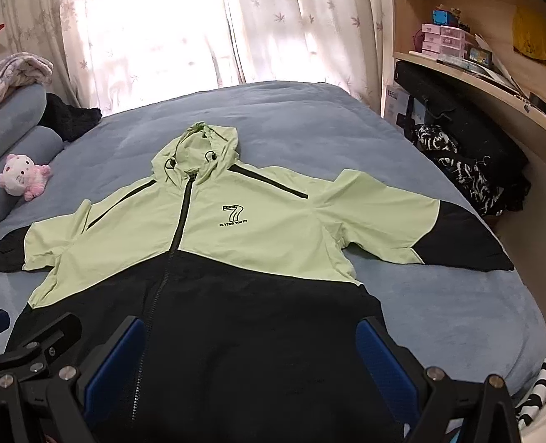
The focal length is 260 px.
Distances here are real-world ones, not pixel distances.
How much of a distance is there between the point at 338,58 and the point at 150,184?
3.917 ft

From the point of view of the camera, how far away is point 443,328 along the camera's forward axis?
25.6 cm

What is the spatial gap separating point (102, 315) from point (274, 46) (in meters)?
1.42

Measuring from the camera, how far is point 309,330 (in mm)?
261

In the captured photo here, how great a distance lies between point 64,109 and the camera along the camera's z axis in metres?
0.99

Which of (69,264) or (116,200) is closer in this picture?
(69,264)

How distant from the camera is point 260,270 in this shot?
1.160 feet

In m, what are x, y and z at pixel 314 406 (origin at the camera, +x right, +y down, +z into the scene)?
(0.043, 0.173, 0.192)

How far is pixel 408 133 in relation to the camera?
1.06 meters

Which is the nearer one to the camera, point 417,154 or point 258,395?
point 258,395

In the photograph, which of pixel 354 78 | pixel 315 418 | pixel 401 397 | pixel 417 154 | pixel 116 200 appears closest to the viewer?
pixel 401 397

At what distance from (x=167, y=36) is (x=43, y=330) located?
1540 millimetres

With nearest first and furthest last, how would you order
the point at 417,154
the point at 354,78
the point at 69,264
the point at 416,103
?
the point at 69,264 → the point at 417,154 → the point at 416,103 → the point at 354,78

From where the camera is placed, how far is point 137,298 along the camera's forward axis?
30.3cm

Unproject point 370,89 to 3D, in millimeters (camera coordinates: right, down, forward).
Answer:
(544, -732, 1197)

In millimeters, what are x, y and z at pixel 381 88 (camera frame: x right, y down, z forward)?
(631, -768, 1218)

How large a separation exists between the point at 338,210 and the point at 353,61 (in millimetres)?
1130

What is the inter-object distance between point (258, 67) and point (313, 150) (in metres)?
0.92

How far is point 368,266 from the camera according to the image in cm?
35.3

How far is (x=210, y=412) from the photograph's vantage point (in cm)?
18.7

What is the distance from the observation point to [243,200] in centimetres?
49.6

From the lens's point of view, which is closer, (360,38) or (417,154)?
(417,154)

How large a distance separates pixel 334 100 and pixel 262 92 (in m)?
0.34
